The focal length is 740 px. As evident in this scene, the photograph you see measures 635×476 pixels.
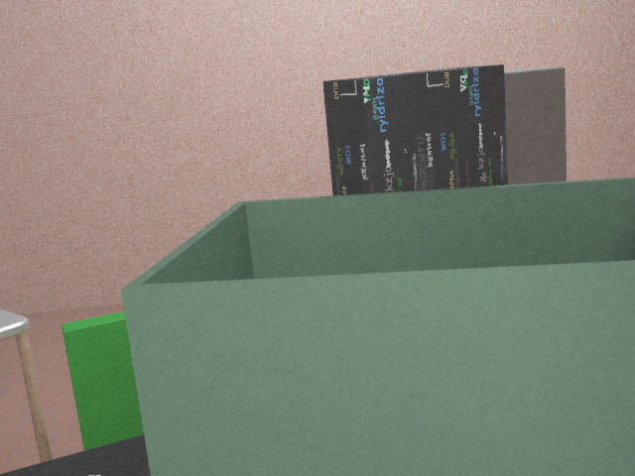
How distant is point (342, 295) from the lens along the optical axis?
404 millimetres

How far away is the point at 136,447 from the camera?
2.311ft

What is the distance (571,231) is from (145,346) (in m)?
0.38

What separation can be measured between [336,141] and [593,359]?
35.5cm

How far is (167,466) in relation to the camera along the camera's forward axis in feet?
1.47

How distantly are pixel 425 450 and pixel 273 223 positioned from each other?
0.30 m

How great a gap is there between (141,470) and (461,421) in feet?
1.18

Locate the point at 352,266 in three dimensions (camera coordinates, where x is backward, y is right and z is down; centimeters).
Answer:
(-66.2, 3.2, 2.5)

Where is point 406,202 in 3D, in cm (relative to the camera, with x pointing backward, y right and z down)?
(-64.1, 7.7, -3.1)

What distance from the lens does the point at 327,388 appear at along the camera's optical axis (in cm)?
41.9

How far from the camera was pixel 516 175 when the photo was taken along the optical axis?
1974 millimetres

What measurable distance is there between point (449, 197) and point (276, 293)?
0.27 meters

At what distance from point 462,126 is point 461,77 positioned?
0.05 metres

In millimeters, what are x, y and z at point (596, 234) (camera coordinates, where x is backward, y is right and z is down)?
(-623, 238, -3)

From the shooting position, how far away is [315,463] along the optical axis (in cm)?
43.2

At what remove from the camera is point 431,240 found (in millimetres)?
646

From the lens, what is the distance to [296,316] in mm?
412

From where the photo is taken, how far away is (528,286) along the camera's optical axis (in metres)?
0.39
